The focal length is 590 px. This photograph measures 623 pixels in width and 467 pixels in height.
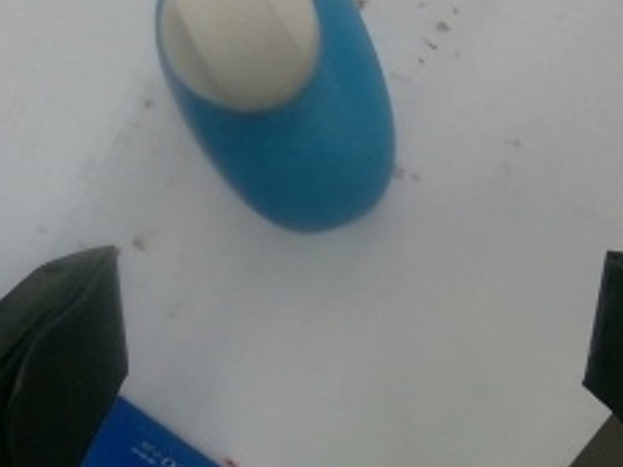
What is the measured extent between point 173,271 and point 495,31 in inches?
8.20

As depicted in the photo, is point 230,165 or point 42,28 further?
point 42,28

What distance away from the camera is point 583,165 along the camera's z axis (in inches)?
11.75

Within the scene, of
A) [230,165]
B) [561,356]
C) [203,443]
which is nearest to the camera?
[230,165]

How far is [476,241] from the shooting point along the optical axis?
306 millimetres

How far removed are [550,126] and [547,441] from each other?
0.533 ft

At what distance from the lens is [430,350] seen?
313mm

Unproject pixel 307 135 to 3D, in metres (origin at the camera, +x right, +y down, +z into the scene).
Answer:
(-0.001, -0.023, 0.139)

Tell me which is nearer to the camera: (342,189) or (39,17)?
(342,189)

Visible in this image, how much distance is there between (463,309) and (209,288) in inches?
5.33

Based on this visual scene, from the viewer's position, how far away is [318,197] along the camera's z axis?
0.154m

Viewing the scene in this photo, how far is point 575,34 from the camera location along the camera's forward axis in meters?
0.294

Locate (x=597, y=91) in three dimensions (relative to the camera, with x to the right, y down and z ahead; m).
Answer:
(0.140, -0.070, 0.295)

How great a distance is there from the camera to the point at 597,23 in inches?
11.51

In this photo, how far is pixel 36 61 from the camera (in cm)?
32.0

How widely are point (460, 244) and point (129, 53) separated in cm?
20.2

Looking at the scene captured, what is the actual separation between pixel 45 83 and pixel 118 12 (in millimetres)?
57

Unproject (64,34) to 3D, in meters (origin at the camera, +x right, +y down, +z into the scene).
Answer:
(-0.135, -0.109, 0.317)

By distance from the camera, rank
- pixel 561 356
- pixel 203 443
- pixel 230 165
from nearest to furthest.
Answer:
1. pixel 230 165
2. pixel 561 356
3. pixel 203 443

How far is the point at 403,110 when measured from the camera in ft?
0.999

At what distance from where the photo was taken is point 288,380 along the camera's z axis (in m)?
0.321

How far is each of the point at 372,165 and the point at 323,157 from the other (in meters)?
0.019

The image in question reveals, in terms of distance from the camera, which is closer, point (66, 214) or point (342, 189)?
point (342, 189)
